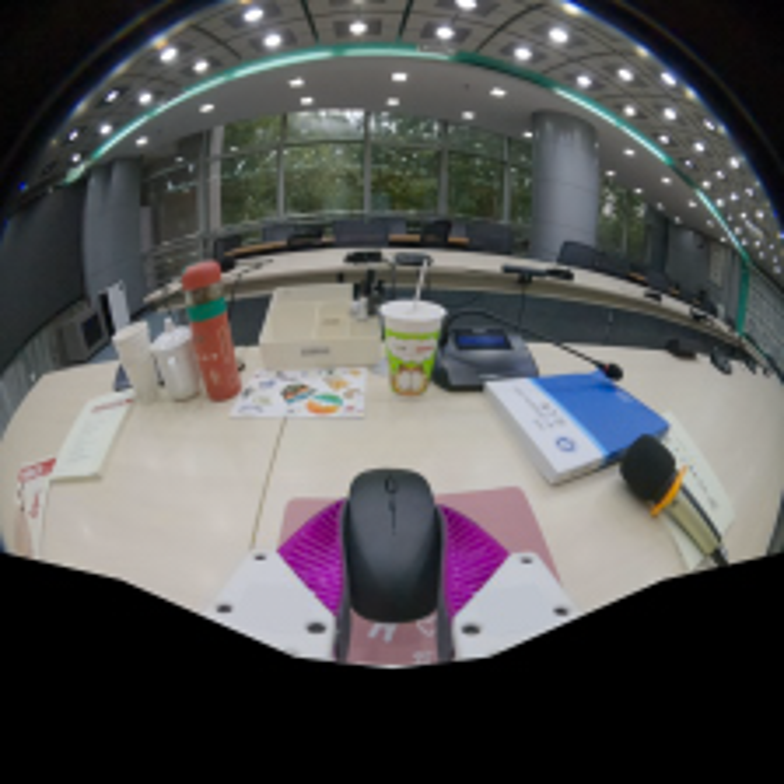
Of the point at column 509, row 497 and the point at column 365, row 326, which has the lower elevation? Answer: point at column 509, row 497
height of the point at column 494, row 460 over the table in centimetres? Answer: 0.0
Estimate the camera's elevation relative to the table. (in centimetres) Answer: 26.4
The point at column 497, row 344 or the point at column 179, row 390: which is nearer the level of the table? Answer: point at column 179, row 390
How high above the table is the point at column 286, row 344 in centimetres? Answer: 4.9
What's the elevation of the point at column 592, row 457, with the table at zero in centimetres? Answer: 2.7
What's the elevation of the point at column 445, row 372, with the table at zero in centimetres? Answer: 2.2
